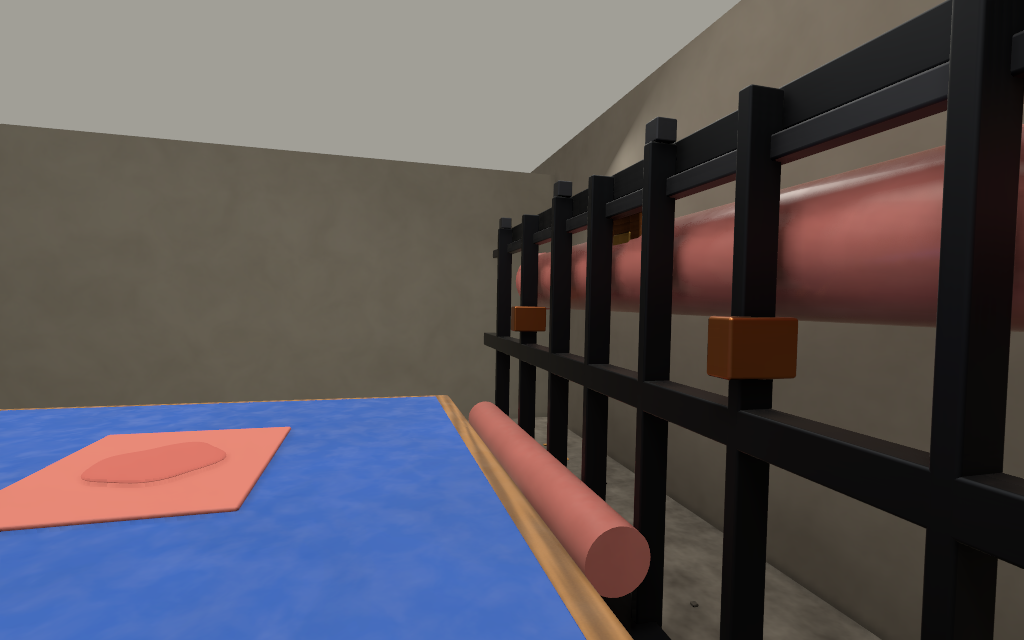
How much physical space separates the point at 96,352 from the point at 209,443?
11.673 feet

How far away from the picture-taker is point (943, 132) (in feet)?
4.393

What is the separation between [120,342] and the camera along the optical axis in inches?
135.33

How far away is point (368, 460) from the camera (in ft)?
2.370

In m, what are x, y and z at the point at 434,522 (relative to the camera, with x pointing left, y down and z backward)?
(0.083, 0.216, -0.525)

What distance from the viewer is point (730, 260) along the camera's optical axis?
1105 millimetres

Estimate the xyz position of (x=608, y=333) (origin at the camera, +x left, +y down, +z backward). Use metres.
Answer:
(-0.321, 0.045, -1.635)

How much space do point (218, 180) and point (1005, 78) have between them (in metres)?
4.089

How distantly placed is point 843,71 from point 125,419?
4.695 feet

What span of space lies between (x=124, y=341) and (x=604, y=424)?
11.560ft

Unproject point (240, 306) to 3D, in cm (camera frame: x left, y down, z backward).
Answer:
(200.4, -10.0, -363.0)

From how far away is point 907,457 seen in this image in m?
0.664

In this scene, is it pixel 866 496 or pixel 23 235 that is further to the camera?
pixel 23 235

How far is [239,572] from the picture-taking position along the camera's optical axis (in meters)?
0.422

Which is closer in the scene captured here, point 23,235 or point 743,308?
point 743,308

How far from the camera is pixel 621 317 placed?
121.28 inches

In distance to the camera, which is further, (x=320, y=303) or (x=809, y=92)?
(x=320, y=303)

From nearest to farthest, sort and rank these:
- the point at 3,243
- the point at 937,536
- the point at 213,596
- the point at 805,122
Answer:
the point at 213,596
the point at 937,536
the point at 805,122
the point at 3,243

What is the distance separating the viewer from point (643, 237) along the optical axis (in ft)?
4.232

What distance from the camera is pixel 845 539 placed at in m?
1.606

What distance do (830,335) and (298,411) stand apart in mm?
1659

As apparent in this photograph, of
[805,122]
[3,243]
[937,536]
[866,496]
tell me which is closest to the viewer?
[937,536]

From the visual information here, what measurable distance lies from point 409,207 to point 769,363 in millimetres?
3406
